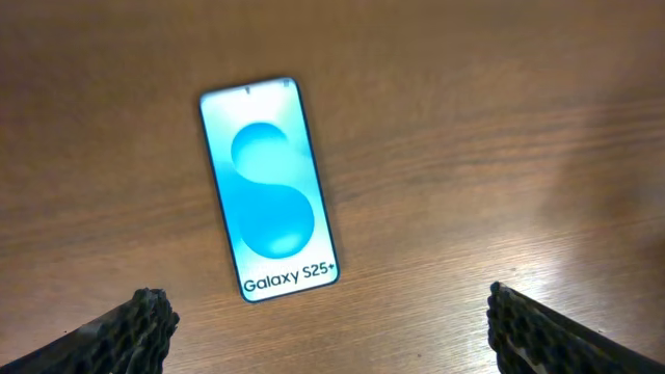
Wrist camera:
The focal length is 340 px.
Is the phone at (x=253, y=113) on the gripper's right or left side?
My answer: left.
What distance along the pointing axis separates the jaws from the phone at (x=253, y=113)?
Still 17.7 centimetres.
